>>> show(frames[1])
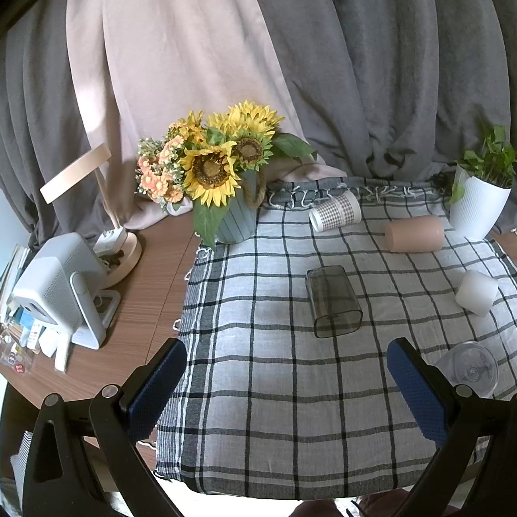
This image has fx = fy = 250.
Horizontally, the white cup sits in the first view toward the right.
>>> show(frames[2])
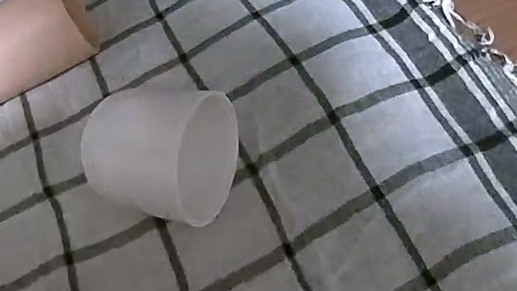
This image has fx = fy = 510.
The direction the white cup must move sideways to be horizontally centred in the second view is right.
